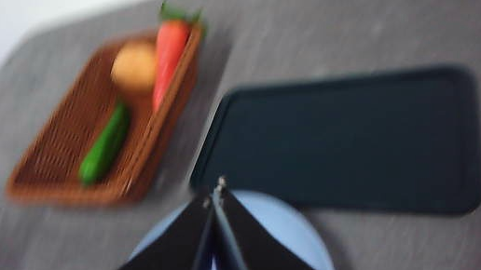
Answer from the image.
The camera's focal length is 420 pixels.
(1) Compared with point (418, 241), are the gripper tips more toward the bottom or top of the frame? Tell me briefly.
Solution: The gripper tips are closer to the top edge than point (418, 241).
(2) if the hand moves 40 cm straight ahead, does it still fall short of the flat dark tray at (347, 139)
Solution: no
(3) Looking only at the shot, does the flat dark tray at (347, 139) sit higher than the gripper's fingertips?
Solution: Yes.
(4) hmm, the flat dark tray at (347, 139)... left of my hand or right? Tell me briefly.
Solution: The flat dark tray at (347, 139)? right.
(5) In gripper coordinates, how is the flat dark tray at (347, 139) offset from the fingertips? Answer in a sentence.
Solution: The gripper should go 12.8 cm to the right, 9.4 cm down and 25.3 cm forward.
